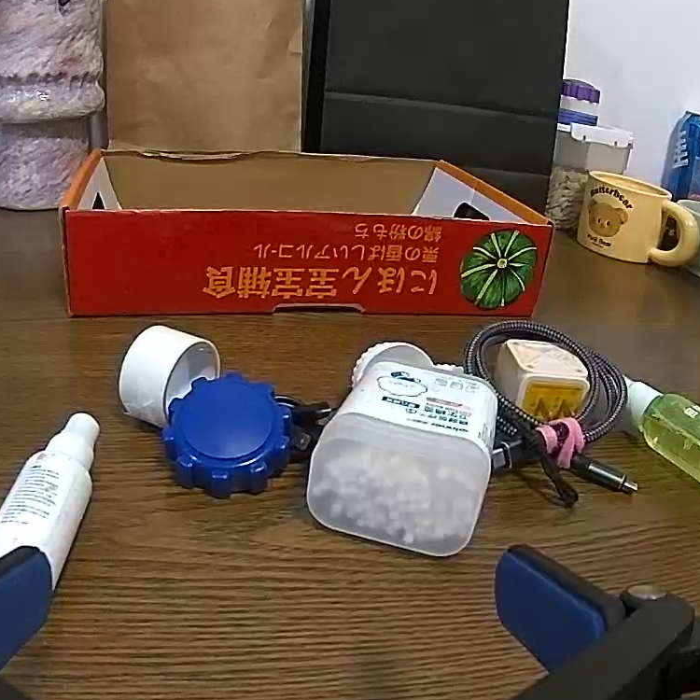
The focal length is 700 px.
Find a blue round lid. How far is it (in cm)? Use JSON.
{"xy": [224, 437], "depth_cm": 27.8}
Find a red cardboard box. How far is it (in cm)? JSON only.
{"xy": [157, 231], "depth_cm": 41.2}
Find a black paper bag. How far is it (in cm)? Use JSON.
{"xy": [442, 21], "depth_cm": 61.4}
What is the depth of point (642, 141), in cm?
79.7
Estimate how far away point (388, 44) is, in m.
0.622
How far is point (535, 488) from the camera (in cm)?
29.9
